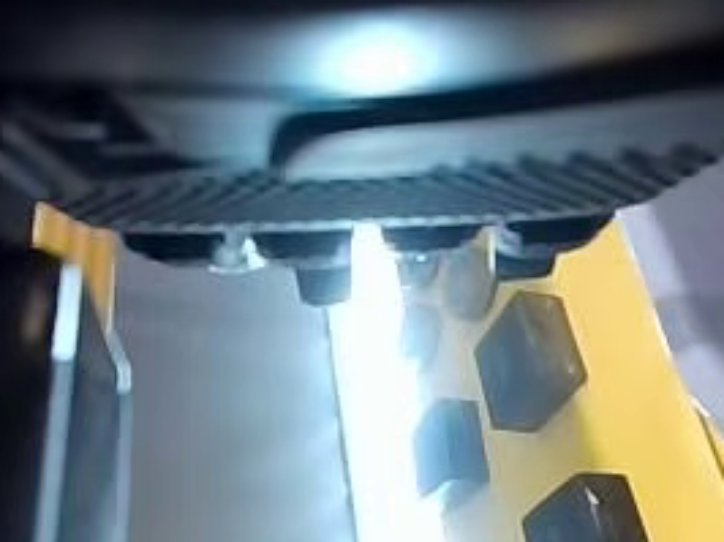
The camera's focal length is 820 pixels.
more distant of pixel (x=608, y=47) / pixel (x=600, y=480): Pixel (x=600, y=480)
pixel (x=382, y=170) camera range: 0.071 m
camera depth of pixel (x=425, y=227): 0.092 m
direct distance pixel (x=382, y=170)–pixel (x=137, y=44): 0.024 m
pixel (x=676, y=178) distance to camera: 0.076 m
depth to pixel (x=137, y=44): 0.054 m
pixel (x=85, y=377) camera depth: 0.064 m
